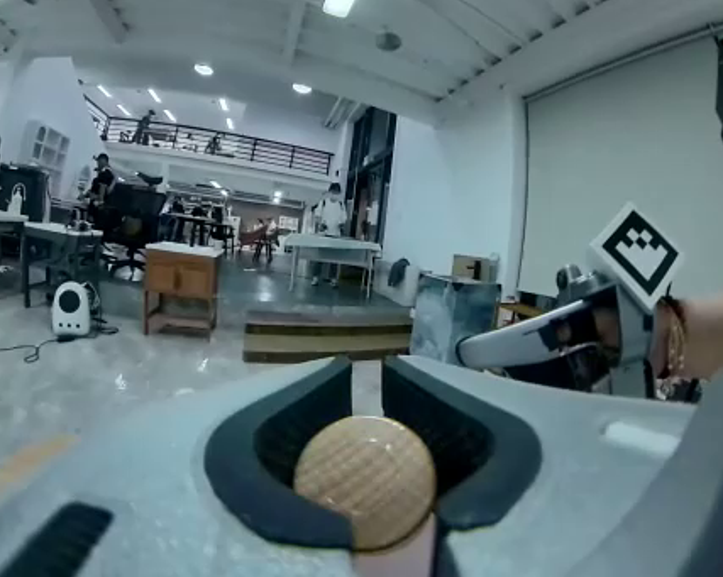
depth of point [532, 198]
From the viewpoint of this photo, point [532, 198] is 191cm away.

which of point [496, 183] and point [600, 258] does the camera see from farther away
Between point [496, 183] and point [600, 258], the object deeper in the scene is point [496, 183].

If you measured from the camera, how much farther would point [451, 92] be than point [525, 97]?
The camera's distance to point [451, 92] is greater than its distance to point [525, 97] by 61cm.

